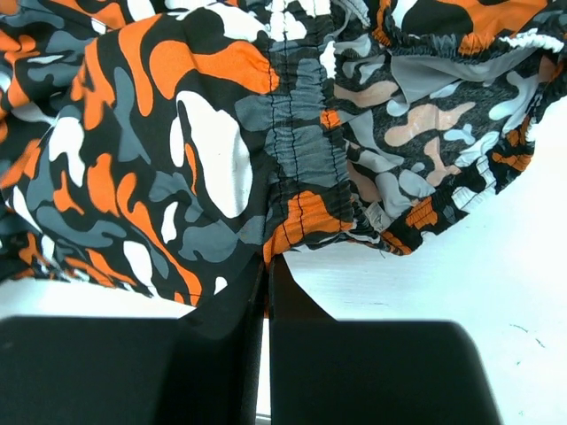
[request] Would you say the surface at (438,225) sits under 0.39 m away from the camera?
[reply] yes
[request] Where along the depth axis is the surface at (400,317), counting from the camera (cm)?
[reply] about 30.6 cm
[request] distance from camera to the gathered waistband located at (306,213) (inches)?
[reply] about 5.2 in
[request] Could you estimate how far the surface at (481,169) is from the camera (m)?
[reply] about 0.237 m
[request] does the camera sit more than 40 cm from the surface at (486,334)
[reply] no
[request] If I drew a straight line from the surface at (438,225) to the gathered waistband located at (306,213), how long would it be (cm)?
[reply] about 15.6 cm
